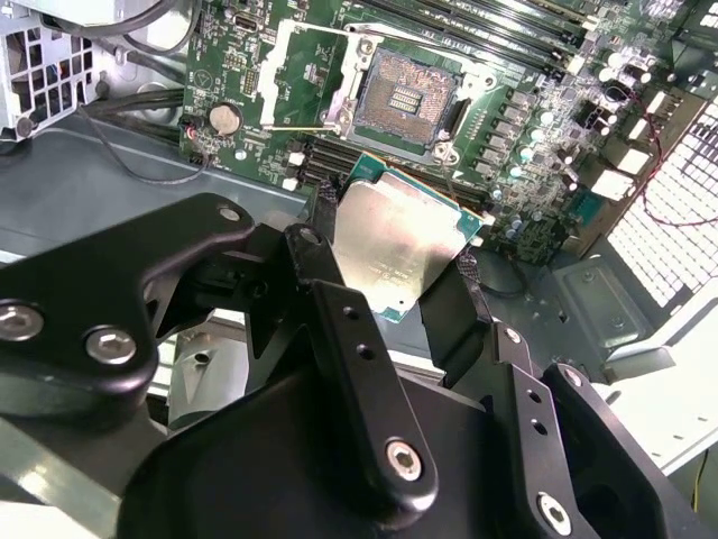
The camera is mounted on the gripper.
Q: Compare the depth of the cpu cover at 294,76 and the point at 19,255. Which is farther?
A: cpu cover at 294,76
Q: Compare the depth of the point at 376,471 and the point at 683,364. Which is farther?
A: point at 683,364
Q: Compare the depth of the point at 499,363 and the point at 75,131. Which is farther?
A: point at 75,131
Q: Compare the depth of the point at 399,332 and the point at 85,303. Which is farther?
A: point at 399,332
